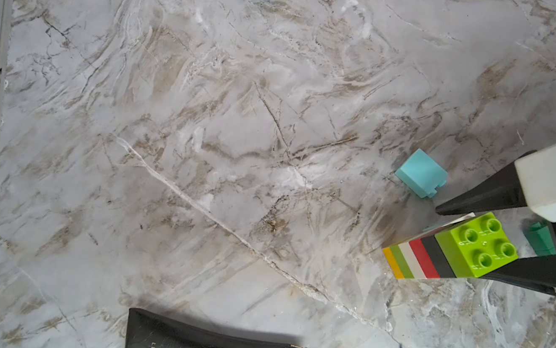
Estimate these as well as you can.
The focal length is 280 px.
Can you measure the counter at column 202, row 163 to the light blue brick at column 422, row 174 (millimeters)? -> Approx. 246 millimetres
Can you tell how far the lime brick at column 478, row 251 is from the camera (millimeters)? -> Approx. 194 millimetres
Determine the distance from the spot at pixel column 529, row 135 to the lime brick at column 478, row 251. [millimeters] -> Approx. 249 millimetres
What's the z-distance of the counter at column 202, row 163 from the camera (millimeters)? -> Approx. 333 millimetres
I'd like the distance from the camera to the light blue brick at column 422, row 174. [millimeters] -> Approx. 325 millimetres
